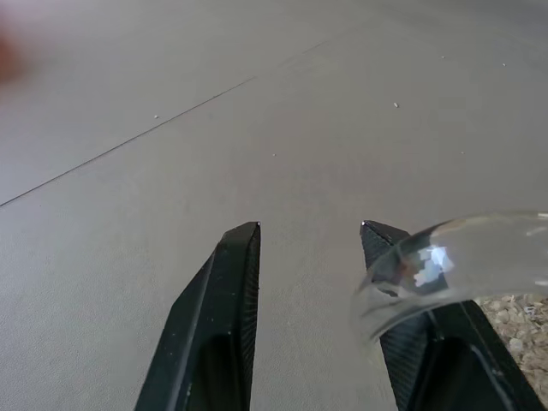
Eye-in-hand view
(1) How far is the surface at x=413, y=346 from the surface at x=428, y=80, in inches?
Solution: 8.8
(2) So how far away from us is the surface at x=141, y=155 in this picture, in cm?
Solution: 18.2
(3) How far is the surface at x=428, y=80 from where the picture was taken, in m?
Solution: 0.237
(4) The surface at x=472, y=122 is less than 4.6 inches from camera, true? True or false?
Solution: False.
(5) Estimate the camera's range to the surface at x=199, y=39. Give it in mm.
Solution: 254
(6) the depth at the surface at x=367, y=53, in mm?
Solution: 255
